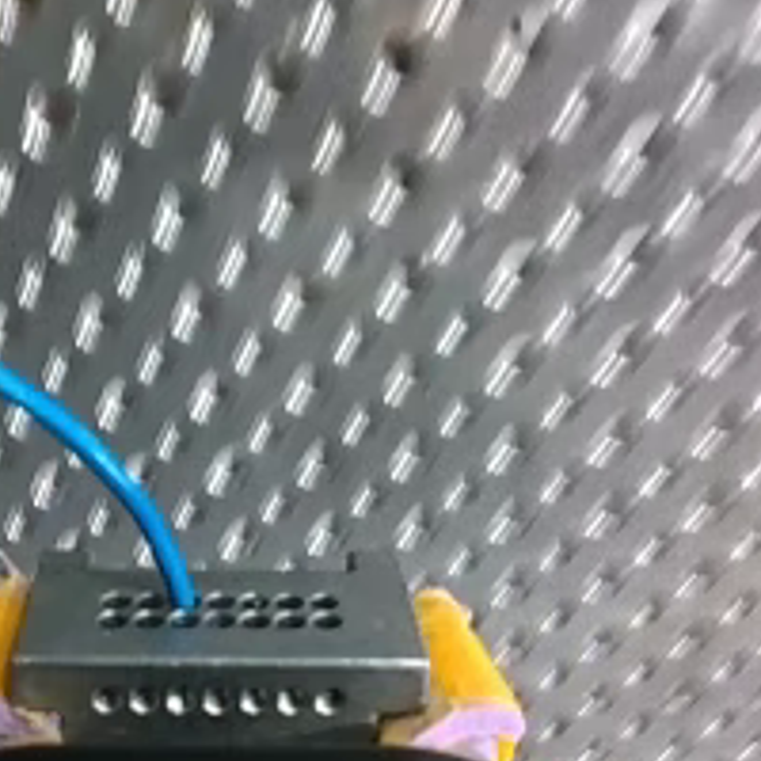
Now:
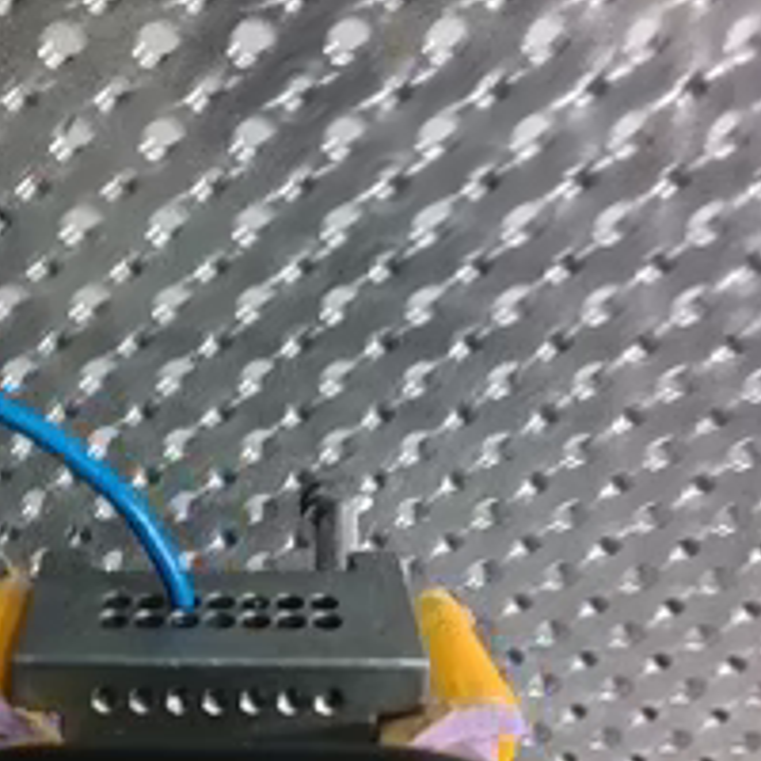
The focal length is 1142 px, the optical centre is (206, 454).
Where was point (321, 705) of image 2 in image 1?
moved
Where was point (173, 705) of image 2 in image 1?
moved
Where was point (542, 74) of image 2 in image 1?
out of view
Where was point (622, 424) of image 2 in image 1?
out of view
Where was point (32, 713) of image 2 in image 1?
moved
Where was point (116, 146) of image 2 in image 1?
out of view
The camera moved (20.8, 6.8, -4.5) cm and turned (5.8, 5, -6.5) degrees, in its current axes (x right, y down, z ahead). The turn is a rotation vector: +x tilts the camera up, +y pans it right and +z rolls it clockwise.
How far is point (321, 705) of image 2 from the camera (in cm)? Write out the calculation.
Same point in image 1: it moved, so can't triangulate
Estimated depth ≈ 11.4 cm
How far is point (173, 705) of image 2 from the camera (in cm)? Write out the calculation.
Same point in image 1: it moved, so can't triangulate
Estimated depth ≈ 11.4 cm
